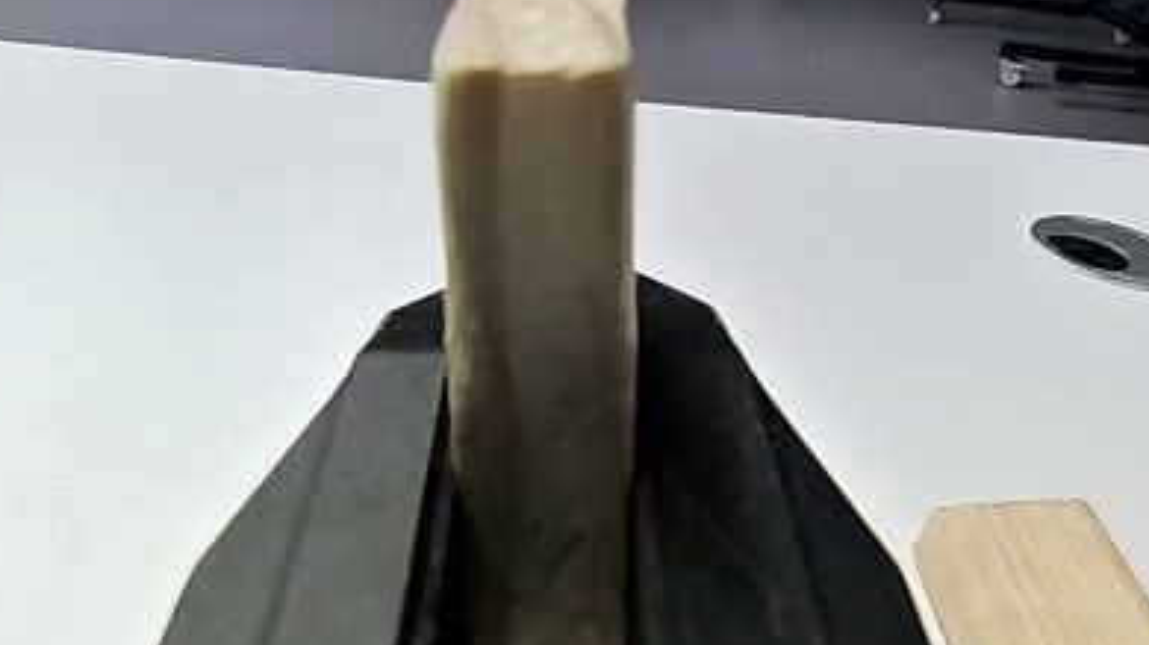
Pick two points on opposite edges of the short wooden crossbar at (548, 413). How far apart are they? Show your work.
Actual size ≈ 1.3 cm
Edge pixels: (450, 415), (636, 412)
Size in the image = √((636 - 450)² + (415 - 412)²) = 186 px
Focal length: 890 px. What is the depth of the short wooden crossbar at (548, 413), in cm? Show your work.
Depth = focal length · actual size / size in the image = 890 · 1.3 / 186 = 6.2 cm
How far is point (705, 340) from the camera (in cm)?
7.7
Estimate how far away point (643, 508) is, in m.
0.064
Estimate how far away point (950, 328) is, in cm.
25.4
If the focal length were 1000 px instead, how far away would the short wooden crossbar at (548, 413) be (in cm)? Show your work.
Depth = focal length · actual size / size in the image = 1000 · 1.3 / 186 = 7.0 cm
